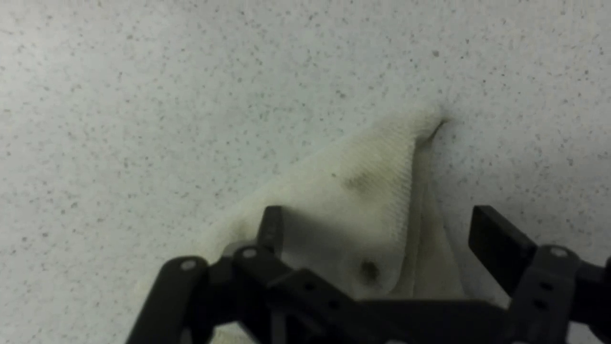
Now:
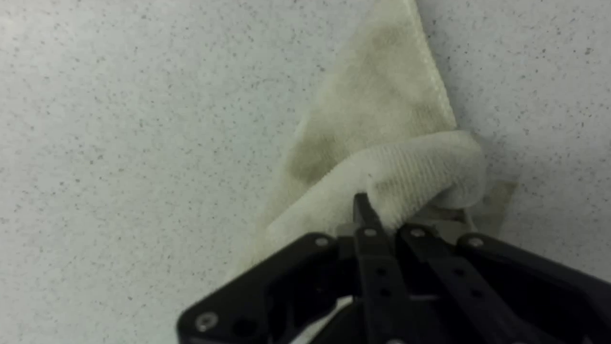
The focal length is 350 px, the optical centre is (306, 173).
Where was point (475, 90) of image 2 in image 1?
[514, 116]
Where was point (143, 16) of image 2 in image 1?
[129, 36]
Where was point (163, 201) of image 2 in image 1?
[153, 255]
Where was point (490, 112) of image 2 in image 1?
[531, 140]
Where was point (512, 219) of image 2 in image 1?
hidden
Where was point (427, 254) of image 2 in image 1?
on the gripper
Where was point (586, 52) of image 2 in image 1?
out of view
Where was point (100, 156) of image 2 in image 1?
[74, 204]
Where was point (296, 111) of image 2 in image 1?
[312, 144]
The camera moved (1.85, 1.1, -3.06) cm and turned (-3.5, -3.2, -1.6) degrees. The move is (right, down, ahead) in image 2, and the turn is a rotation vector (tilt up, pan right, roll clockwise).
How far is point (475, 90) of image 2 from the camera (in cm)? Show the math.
In image 1: (514, 116)
Lens distortion: small
Corrected for the turn = (514, 116) rotated by (3.5, 3.2, 1.6) degrees = (546, 98)
Shift in x = 546 - 475 = 71 px
Pixels from centre = 546 - 306 = 240 px
Depth = (focal length × move right - pixels from centre × move ahead) / shift = (350 × 1.85 - 240 × (-3.06)) / 71 = (647.5 - (-734.4)) / 71 = 1381.9 / 71 = 19.5 cm
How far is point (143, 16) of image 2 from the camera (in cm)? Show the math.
In image 1: (129, 36)
Lens distortion: small
Corrected for the turn = (129, 36) rotated by (3.5, 3.2, 1.6) degrees = (153, 10)
Shift in x = 153 - 143 = 10 px
Pixels from centre = 153 - 306 = -153 px
Depth = (focal length × move right - pixels from centre × move ahead) / shift = (350 × 1.85 - (-153) × (-3.06)) / 10 = (647.5 - 468.18) / 10 = 179.32 / 10 = 17.9 cm
